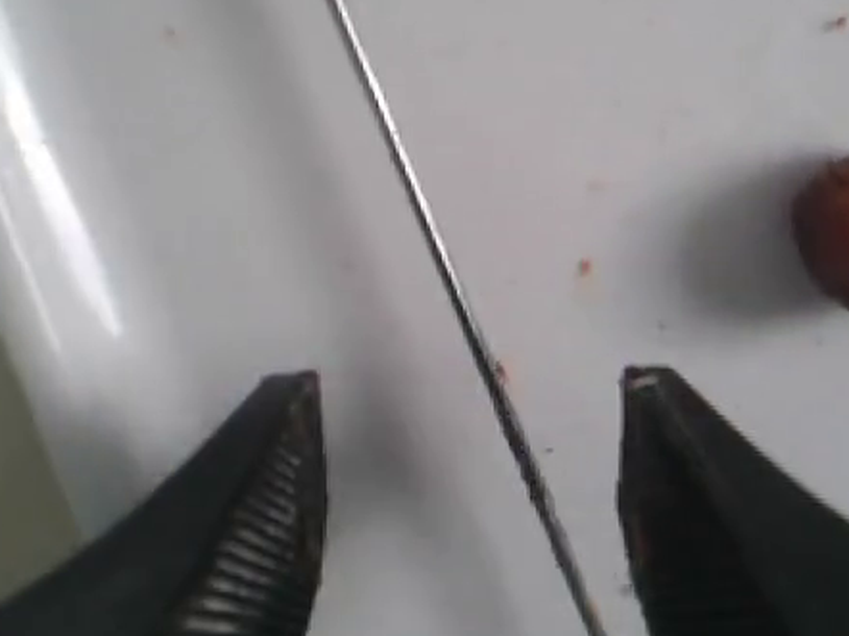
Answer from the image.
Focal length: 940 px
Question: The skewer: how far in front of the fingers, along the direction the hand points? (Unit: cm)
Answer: 2.5 cm

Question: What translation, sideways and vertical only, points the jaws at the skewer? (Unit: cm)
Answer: 0.7 cm to the right / 1.8 cm down

